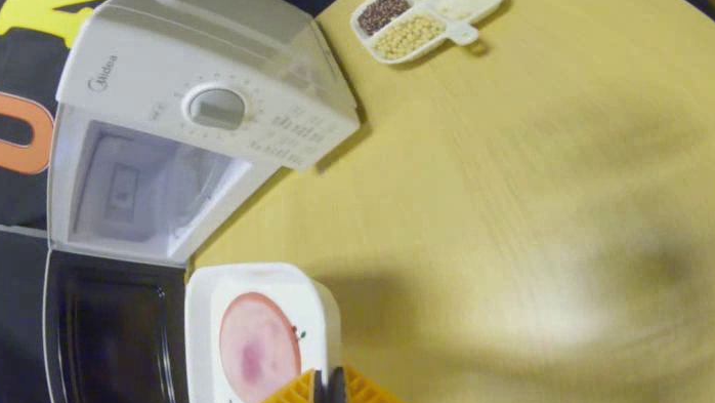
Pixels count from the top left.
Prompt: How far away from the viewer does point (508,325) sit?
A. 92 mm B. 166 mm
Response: B.

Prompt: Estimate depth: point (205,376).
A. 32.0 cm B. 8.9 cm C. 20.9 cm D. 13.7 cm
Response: C.

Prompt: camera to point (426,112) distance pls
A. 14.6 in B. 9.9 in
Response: B.

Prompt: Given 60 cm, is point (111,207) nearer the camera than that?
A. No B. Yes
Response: B.

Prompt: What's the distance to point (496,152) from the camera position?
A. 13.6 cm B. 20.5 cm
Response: B.

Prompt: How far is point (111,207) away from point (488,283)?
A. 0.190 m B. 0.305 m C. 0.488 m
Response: C.

